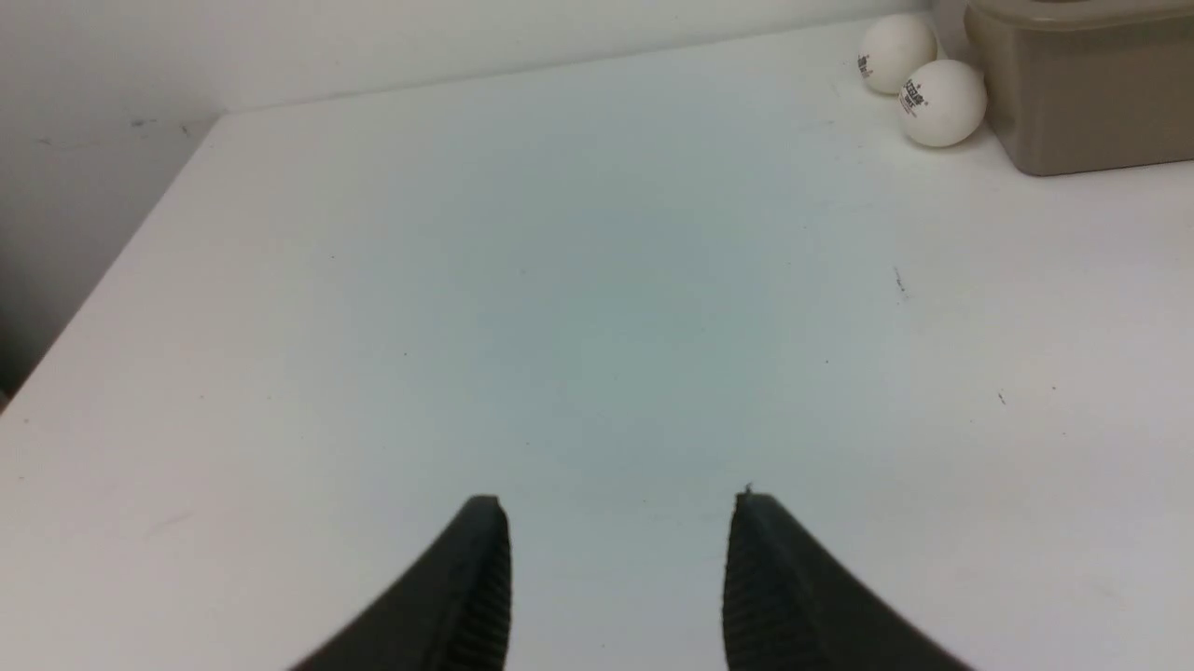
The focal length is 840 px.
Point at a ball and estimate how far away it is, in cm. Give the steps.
Location: (943, 91)
Edges: (935, 62), (950, 144)
Size in the image = sqrt((950 - 935)^2 + (144 - 62)^2) = 83 px
True size ≈ 4.0 cm
Depth = focal length * true size / size in the image = 840 * 4.0 / 83 = 40.5 cm
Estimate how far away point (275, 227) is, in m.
0.455
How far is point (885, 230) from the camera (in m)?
0.380
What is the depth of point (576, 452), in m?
0.306
